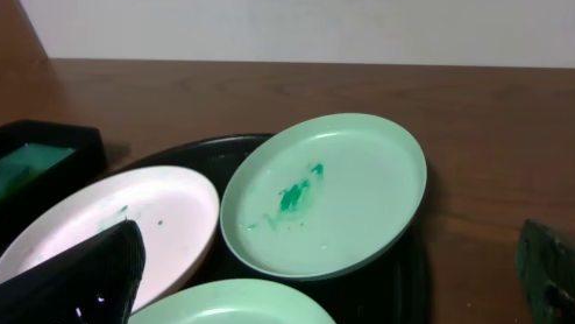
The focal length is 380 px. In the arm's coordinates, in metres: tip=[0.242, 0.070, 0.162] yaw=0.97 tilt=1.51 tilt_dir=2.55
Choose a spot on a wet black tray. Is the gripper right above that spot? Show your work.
Wet black tray: pixel (377, 296)
Where the gripper would land: below the image
Gap right in the image: about 0.011 m
Gap up in the image: about 0.104 m
Image right, in the arm's axes = (cos(yaw), sin(yaw)) = (cos(0.97), sin(0.97)) = (0.565, 0.825)
Image up, in the arm's axes = (-sin(yaw), cos(yaw)) = (-0.825, 0.565)
Move = gap right * image right + gap up * image up = 0.011 * (0.565, 0.825) + 0.104 * (-0.825, 0.565) = (-0.080, 0.068) m
Target = tip + move = (0.242, 0.070) + (-0.080, 0.068) = (0.162, 0.138) m
Length of the move = sqrt((-0.080)^2 + 0.068^2) = 0.105 m
Lined up (within 0.02 m)? 0.105 >= 0.02, so no
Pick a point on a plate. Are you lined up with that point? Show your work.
Plate: pixel (160, 196)
Where the gripper would land: below the image
Gap right in the image: about -0.195 m
Gap up in the image: about 0.233 m
Image right, in the arm's axes = (cos(yaw), sin(yaw)) = (cos(0.97), sin(0.97)) = (0.565, 0.825)
Image up, in the arm's axes = (-sin(yaw), cos(yaw)) = (-0.825, 0.565)
Move = gap right * image right + gap up * image up = -0.195 * (0.565, 0.825) + 0.233 * (-0.825, 0.565) = (-0.302, -0.029) m
Target = tip + move = (0.242, 0.070) + (-0.302, -0.029) = (-0.060, 0.041) m
Length of the move = sqrt((-0.302)^2 + (-0.029)^2) = 0.303 m
Lined up (within 0.02 m)? 0.303 >= 0.02, so no
